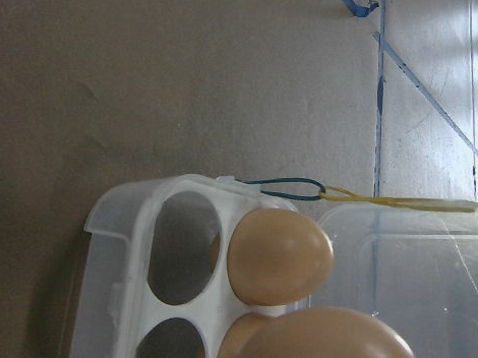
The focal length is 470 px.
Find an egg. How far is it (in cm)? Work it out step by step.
Position in the image: (280, 254)
Endpoints: (227, 257), (333, 257)
Size in pixels = 333 - 227 = 106 px
Actual size ~ 4.6 cm
Depth = focal length * actual size / size in pixels = 470 * 4.6 / 106 = 20.4 cm
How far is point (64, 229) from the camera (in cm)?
17.3
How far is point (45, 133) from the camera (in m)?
0.169
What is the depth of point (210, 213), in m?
0.200
